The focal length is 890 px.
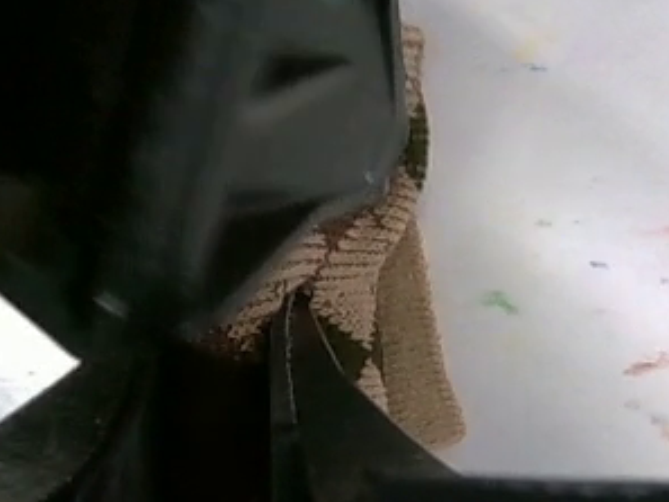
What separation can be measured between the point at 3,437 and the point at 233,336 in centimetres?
4.5

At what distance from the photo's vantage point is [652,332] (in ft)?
0.59

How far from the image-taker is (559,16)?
0.595 ft

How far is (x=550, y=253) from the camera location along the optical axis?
0.18 metres

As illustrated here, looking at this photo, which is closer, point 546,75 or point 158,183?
point 158,183

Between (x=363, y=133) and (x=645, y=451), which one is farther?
(x=645, y=451)

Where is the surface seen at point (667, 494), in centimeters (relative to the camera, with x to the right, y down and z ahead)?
(1.2, 0.9, 3.5)

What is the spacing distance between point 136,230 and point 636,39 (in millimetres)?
134

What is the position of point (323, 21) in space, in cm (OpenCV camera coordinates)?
(-0.1, -2.8, 10.6)

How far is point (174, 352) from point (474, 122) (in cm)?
8.9

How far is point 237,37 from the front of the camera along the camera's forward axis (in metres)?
0.07

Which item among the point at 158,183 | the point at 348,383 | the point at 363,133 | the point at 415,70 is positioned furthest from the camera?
the point at 415,70

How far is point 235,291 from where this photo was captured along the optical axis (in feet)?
0.34

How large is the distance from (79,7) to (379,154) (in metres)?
0.07

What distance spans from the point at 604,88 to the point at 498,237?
3.7cm

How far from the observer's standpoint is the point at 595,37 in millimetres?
181

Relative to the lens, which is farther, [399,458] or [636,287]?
[636,287]

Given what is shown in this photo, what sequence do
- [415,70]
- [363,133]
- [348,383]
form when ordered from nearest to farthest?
[348,383] → [363,133] → [415,70]

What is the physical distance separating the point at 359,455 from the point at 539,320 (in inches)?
4.13

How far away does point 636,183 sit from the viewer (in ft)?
0.59

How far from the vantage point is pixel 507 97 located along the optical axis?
0.18 meters

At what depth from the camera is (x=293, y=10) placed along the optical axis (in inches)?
3.89

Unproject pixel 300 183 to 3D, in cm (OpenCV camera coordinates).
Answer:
(-0.5, -0.9, 11.8)
